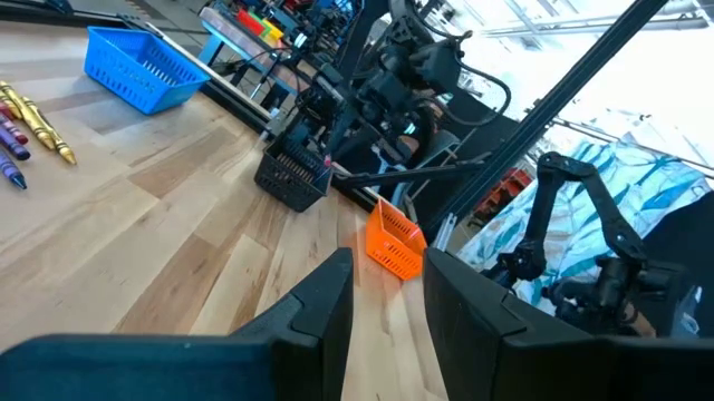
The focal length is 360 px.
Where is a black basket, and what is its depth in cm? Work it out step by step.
Position in the image: (293, 176)
Endpoints: (263, 154), (324, 195)
Span in the image = sqrt((324 - 263)^2 + (195 - 154)^2) = 73 px
True span ≈ 10.6 cm
Distance = focal length * true span / span in the image = 360 * 10.6 / 73 = 52.3 cm
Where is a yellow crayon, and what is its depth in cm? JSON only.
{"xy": [63, 148], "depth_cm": 32.4}
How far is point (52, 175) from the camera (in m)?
0.302
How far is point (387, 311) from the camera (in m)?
0.507
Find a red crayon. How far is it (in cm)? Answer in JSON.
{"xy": [6, 123], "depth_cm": 30.4}
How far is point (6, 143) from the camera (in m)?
0.289
